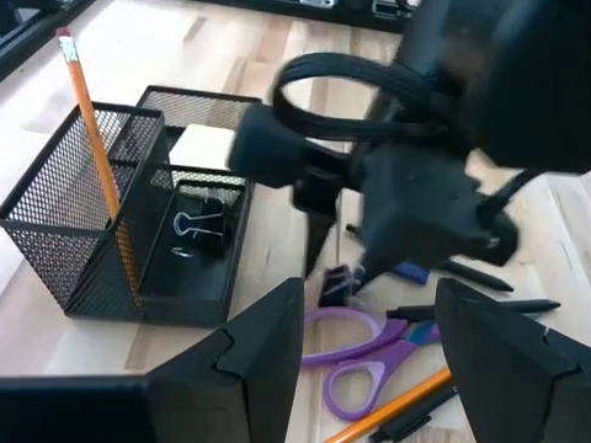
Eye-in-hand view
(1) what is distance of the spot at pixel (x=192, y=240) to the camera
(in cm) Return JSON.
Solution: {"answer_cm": 30.3}
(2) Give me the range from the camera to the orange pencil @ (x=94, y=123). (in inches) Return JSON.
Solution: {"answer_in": 10.1}
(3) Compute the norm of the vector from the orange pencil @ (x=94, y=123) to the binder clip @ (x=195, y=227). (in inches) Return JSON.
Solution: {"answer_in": 3.8}
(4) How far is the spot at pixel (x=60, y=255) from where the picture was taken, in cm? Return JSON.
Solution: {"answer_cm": 23.1}
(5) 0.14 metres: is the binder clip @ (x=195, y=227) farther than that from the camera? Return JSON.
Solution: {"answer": true}
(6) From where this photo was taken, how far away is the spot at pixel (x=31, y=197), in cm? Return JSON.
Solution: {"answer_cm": 23.4}
